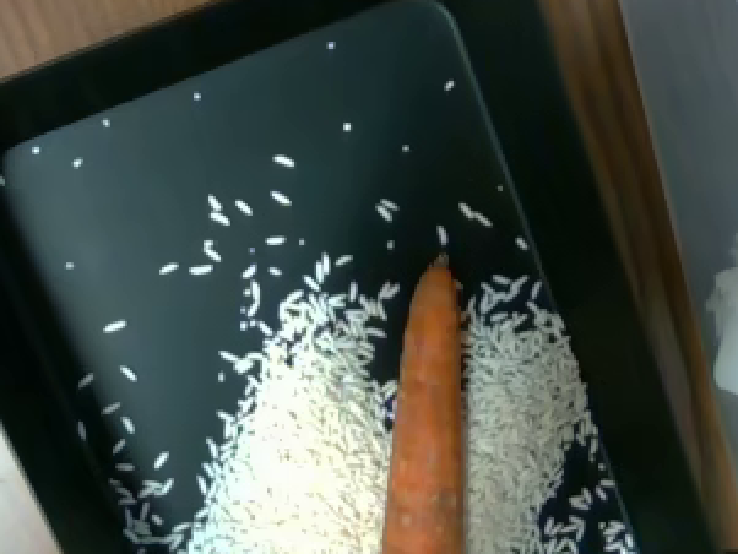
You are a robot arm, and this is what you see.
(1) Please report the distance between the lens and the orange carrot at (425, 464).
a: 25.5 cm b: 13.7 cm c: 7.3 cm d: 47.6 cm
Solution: a
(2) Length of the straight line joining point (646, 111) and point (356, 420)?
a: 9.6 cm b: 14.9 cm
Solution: b
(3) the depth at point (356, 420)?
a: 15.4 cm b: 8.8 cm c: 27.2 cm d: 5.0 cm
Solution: c
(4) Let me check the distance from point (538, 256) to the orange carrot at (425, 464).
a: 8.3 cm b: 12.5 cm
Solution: a
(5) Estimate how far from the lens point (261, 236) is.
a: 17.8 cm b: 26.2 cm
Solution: b
